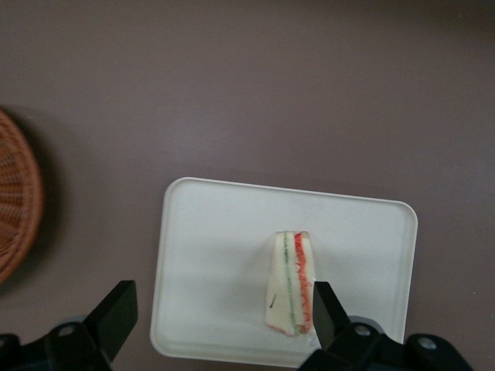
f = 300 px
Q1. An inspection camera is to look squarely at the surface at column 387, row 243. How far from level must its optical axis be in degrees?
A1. 90°.

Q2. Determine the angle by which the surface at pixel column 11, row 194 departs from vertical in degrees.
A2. 83°.

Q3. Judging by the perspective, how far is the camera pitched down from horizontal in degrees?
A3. 88°.

